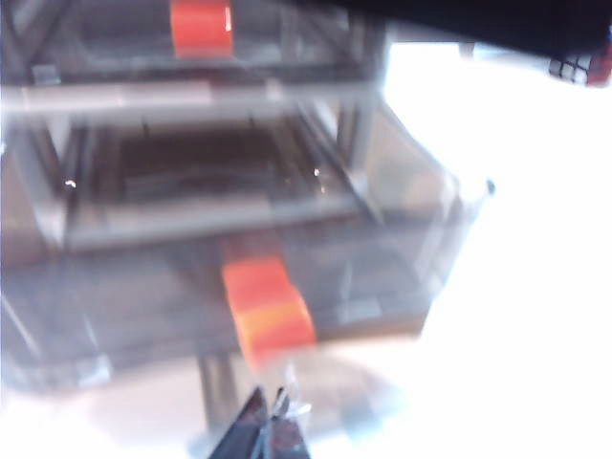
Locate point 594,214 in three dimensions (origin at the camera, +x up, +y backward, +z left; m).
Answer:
(0.013, -0.362, -0.232)

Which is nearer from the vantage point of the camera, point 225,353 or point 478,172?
point 225,353

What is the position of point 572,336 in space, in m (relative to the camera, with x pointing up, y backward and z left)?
(-0.062, -0.256, -0.152)

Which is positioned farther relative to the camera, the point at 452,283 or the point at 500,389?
the point at 452,283

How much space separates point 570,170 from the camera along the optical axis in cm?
42.1

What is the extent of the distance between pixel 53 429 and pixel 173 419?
52mm

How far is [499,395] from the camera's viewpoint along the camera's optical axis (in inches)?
8.74

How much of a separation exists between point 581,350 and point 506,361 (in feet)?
0.158

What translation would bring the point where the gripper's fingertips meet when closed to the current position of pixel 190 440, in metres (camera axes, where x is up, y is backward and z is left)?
(-0.056, -0.100, 0.046)

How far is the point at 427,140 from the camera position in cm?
45.6

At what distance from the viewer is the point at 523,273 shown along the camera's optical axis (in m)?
0.299

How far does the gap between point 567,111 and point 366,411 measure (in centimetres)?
50.2

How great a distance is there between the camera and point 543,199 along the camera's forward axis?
0.376m

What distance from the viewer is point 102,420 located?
0.199m

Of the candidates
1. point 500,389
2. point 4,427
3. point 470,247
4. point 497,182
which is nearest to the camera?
point 4,427

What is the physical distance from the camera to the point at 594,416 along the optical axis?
0.215 meters

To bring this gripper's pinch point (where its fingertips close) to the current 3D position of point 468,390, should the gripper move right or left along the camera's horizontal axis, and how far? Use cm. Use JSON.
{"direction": "right", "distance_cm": 8.8}

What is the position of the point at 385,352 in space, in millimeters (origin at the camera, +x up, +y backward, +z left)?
(-67, -239, -39)

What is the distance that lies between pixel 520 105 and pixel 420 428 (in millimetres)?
474

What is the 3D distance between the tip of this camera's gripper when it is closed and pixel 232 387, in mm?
131

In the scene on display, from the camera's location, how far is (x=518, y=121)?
507 millimetres

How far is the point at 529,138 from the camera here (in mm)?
475

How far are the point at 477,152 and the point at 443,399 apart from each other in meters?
0.292

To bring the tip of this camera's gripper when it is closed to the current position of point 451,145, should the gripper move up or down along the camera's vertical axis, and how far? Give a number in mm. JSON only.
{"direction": "up", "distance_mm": 125}

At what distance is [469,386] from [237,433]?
177mm

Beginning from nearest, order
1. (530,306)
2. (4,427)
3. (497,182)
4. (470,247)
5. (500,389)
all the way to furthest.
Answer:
1. (4,427)
2. (500,389)
3. (530,306)
4. (470,247)
5. (497,182)

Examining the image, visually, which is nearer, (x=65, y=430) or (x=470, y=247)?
(x=65, y=430)
